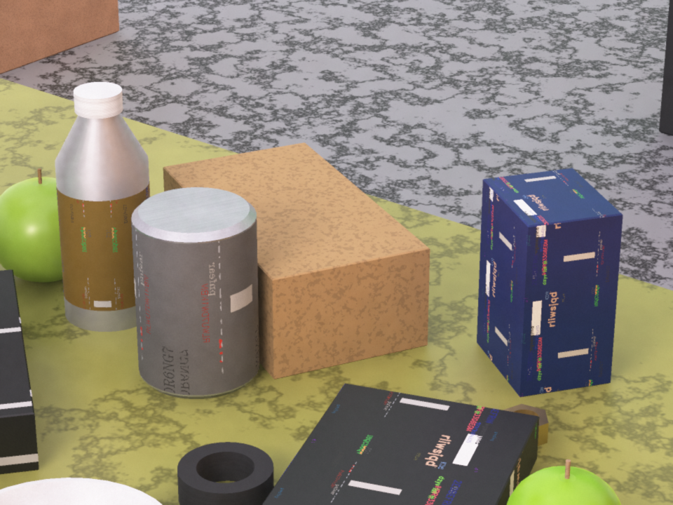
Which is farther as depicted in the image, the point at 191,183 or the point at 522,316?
the point at 191,183

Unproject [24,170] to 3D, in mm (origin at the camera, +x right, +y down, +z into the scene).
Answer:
(-240, -63, 1442)

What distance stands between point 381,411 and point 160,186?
41.6 centimetres

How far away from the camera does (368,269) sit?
1143mm

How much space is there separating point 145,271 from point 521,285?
22.1cm

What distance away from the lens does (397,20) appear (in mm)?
4091

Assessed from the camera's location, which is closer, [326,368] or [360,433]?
[360,433]

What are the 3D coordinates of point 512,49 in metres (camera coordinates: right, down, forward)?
(0.368, -0.425, 3.922)

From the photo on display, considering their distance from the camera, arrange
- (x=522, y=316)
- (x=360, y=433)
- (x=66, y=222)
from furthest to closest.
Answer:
(x=66, y=222) → (x=522, y=316) → (x=360, y=433)

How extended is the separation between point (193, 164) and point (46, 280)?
127mm

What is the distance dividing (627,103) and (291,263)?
2589 mm

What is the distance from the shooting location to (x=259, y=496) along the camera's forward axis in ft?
3.307

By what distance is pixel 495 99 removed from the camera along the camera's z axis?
143.91 inches

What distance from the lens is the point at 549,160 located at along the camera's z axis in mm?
3381

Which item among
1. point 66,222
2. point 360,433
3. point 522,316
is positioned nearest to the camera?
point 360,433

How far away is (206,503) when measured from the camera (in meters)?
1.002

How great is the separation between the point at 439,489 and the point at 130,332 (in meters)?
0.297

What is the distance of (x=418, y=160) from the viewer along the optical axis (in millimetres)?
3377

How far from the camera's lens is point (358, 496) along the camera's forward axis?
38.44 inches

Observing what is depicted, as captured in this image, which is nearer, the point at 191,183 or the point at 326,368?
the point at 326,368

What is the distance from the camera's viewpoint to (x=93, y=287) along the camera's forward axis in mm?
1190

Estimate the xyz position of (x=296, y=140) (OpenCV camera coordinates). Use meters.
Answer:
(-0.075, -0.207, 3.464)

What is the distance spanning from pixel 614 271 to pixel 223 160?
306 millimetres
